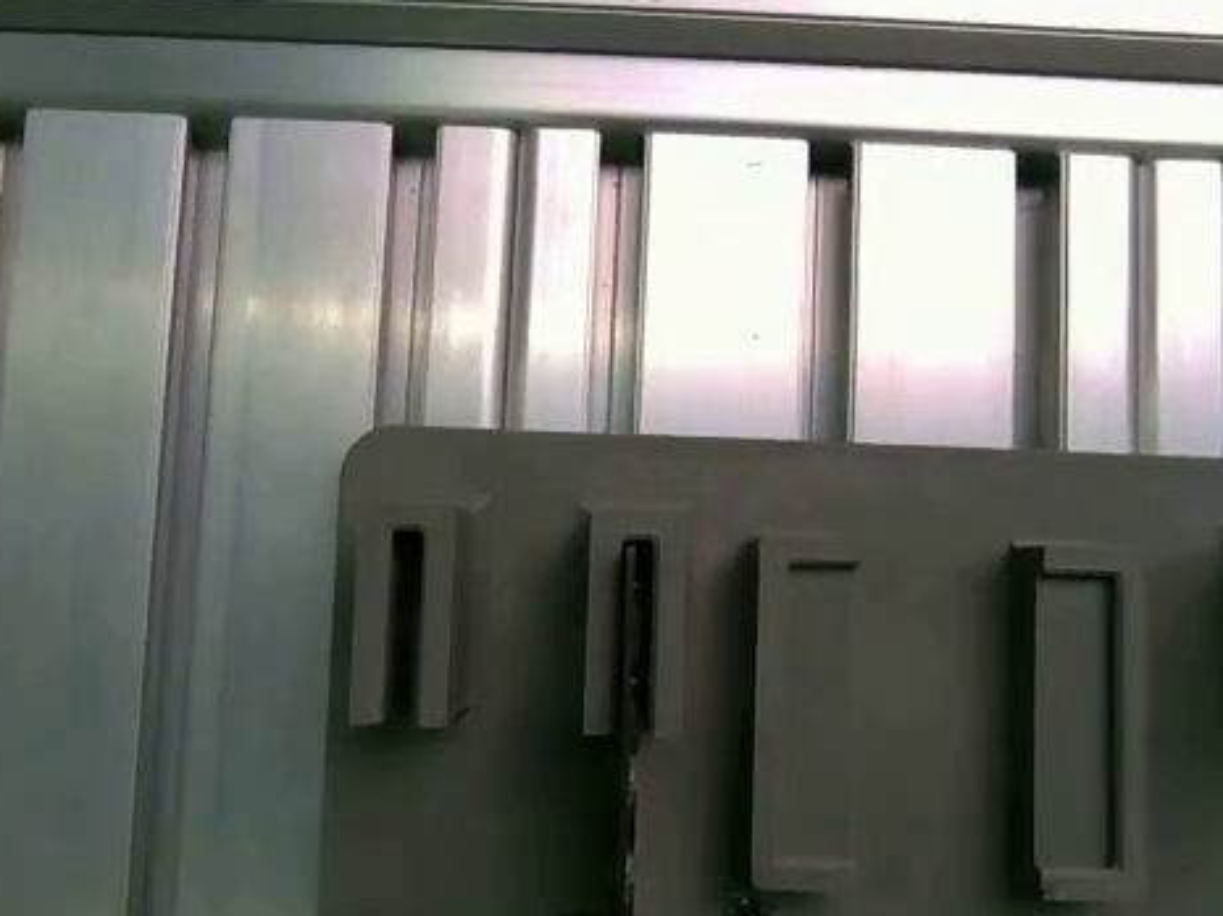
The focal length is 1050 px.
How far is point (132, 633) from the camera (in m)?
0.19
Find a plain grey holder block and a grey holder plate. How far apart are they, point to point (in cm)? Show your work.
Plain grey holder block: at (1082, 693), depth ≈ 17.5 cm
Grey holder plate: at (977, 688), depth ≈ 18.4 cm
Difference in the image plane ≈ 1.4 cm
Depth difference = 18.4 − 17.5 = 0.9 cm
Straight-line distance = √(difference in the image plane² + depth difference²) = √(1.4² + 0.9²) = 1.7 cm
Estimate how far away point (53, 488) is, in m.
0.19
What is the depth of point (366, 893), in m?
0.18
